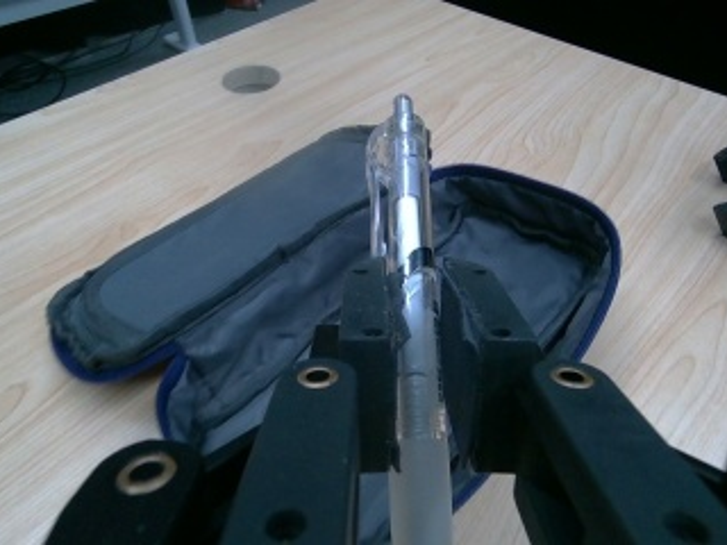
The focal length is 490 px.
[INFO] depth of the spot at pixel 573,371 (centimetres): 7.2
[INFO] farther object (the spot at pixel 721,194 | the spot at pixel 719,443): spot at pixel 721,194
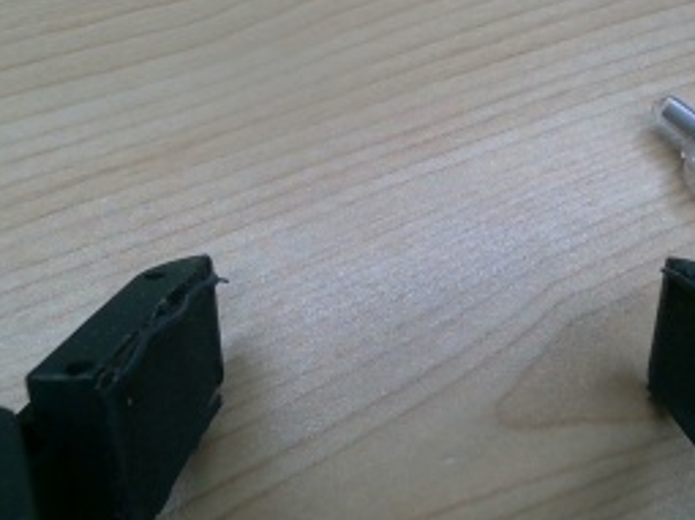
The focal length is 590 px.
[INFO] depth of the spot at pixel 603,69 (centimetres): 13.9
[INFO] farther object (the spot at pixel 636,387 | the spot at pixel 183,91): spot at pixel 183,91
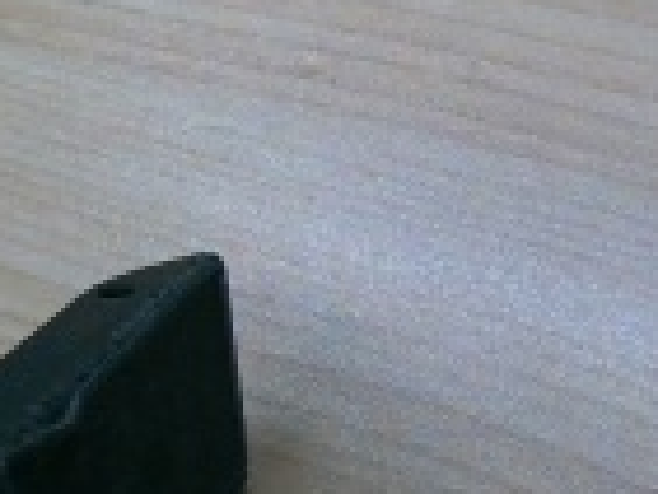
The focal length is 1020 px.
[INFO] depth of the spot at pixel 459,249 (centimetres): 11.1
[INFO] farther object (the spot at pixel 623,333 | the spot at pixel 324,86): spot at pixel 324,86
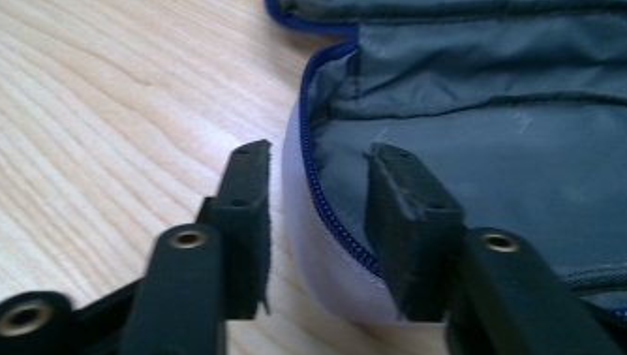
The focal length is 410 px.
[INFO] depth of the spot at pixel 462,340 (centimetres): 7.3
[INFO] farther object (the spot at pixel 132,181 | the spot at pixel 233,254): spot at pixel 132,181
